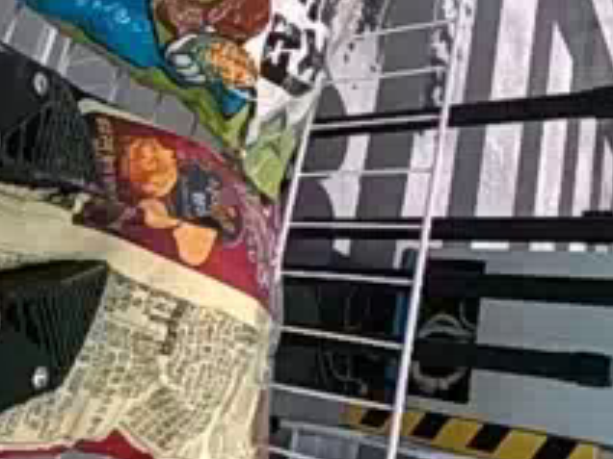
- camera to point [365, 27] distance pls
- 2.20 metres
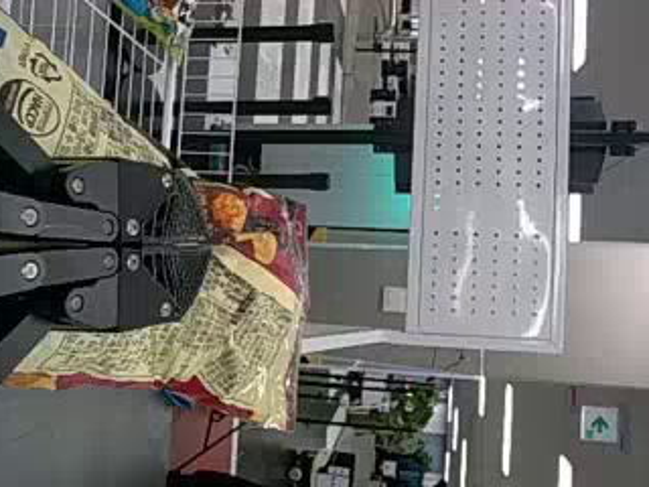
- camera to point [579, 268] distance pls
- 2.02 metres
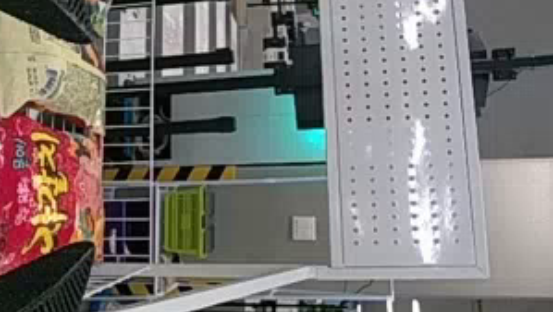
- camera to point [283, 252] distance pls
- 2.15 metres
